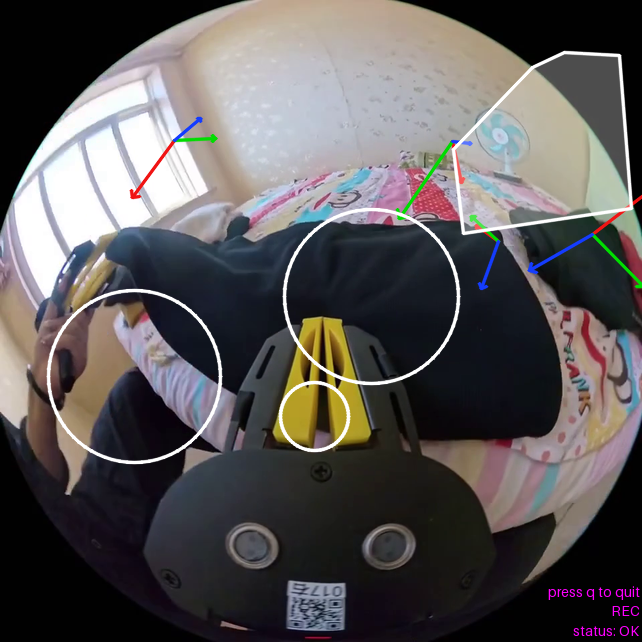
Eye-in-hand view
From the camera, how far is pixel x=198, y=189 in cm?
About 144 centimetres
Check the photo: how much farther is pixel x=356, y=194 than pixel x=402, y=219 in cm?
About 22 centimetres
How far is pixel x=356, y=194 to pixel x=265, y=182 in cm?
About 158 centimetres
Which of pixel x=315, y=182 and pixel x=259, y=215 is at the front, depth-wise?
Pixel x=259, y=215
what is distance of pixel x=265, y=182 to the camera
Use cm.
About 157 centimetres
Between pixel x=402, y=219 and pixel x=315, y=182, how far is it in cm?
About 108 centimetres
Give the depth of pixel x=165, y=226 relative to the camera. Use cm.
About 121 centimetres
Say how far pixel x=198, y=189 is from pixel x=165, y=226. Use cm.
About 62 centimetres
